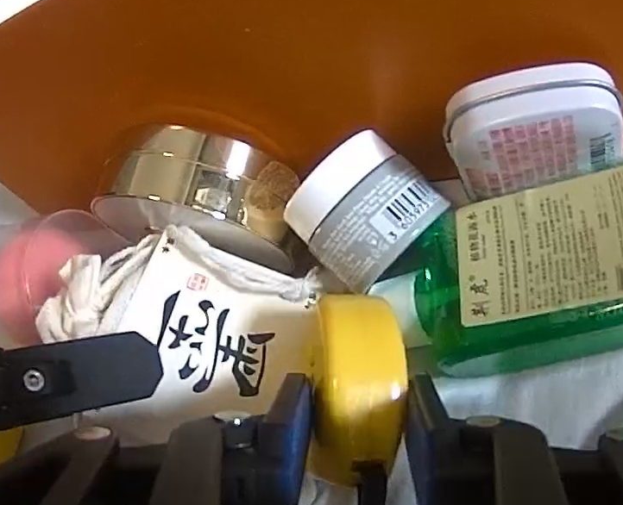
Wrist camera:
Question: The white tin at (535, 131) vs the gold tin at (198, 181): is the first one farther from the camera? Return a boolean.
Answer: false

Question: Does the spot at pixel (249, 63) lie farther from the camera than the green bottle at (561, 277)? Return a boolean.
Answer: true

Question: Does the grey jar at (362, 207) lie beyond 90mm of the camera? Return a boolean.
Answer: true

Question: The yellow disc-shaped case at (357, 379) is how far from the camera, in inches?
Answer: Roughly 4.9in from the viewpoint.

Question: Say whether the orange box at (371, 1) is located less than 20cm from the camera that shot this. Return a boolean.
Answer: true

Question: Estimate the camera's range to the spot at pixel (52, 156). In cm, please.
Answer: About 25.3cm from the camera.

